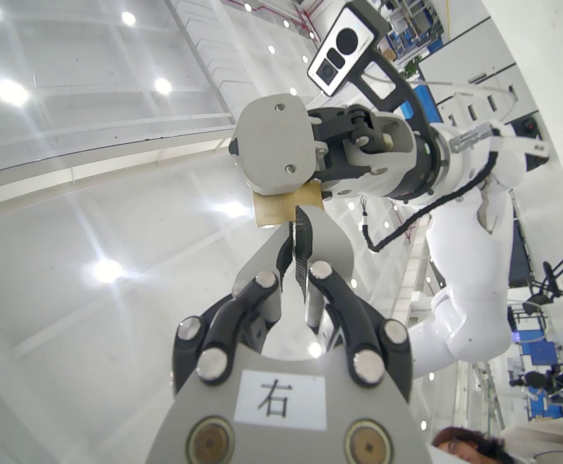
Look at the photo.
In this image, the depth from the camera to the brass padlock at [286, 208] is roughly 0.126 meters.
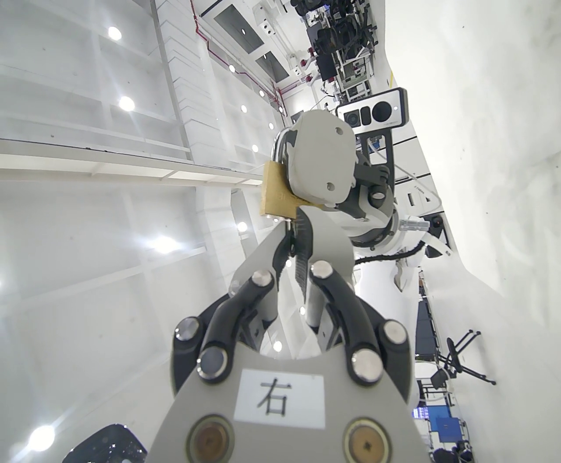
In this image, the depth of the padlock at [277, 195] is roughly 0.125 meters.
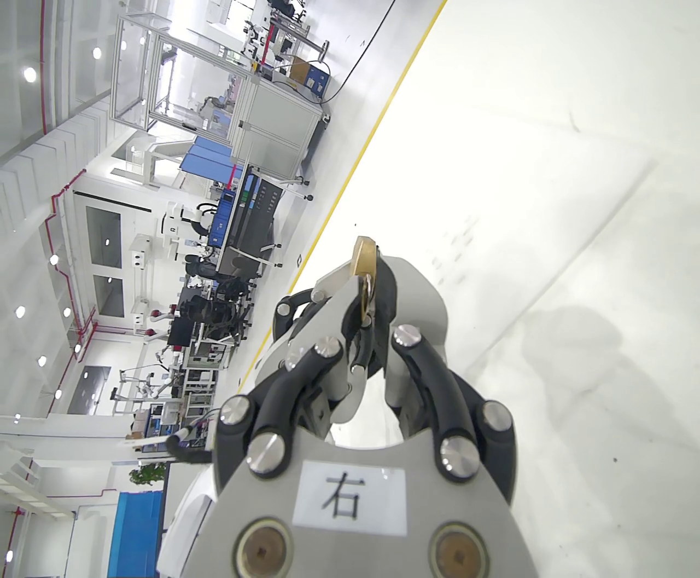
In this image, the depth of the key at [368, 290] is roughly 0.120 meters.
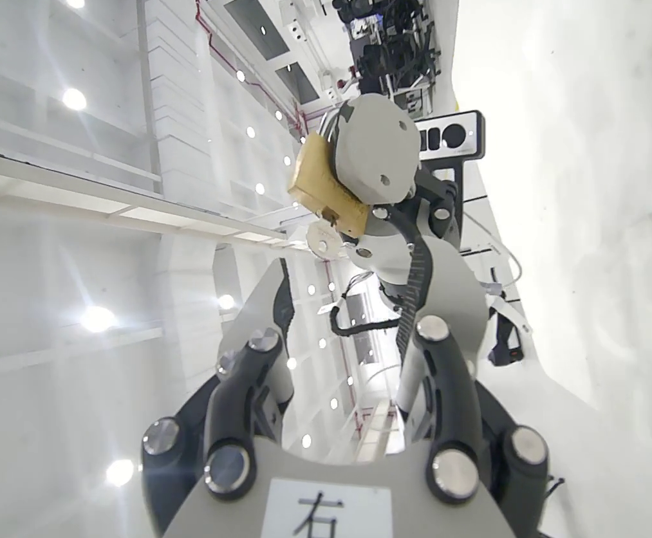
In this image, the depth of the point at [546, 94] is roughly 0.279 meters.
